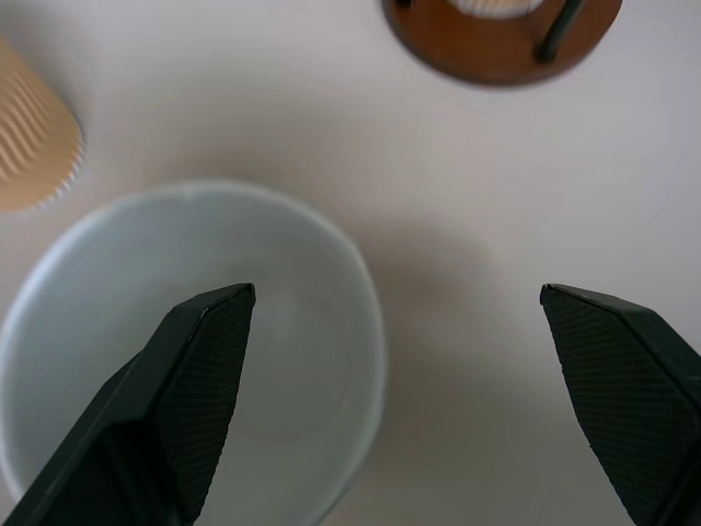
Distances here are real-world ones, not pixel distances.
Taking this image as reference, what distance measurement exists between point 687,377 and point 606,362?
0.054ft

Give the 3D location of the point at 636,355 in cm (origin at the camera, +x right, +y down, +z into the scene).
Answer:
(4.6, 1.5, 6.9)

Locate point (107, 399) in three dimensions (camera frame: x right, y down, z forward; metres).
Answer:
(-0.034, 0.019, 0.060)

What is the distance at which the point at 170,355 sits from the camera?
6.6 cm

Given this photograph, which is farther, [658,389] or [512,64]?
[512,64]

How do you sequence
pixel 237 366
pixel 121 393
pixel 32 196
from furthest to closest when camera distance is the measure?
pixel 32 196, pixel 237 366, pixel 121 393

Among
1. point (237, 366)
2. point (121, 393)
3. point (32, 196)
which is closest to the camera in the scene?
point (121, 393)

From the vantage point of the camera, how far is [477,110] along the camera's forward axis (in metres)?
0.190

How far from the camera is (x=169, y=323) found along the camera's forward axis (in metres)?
0.074

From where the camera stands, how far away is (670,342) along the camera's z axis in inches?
2.70

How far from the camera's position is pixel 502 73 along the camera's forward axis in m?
0.183

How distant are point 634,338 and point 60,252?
121 millimetres

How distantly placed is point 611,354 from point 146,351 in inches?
3.12

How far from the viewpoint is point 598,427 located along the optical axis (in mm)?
80

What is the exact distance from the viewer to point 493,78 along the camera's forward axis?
0.184 meters

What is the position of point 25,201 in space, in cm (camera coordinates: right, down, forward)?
(-13.3, -2.6, 17.4)

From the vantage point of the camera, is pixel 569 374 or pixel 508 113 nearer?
pixel 569 374

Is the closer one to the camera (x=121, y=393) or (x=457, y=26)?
(x=121, y=393)

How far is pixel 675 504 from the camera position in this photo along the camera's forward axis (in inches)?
2.41

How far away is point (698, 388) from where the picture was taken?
0.198 feet

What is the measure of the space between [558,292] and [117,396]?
0.089 m

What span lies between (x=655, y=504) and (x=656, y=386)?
0.018 metres

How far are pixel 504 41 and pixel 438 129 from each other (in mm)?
47
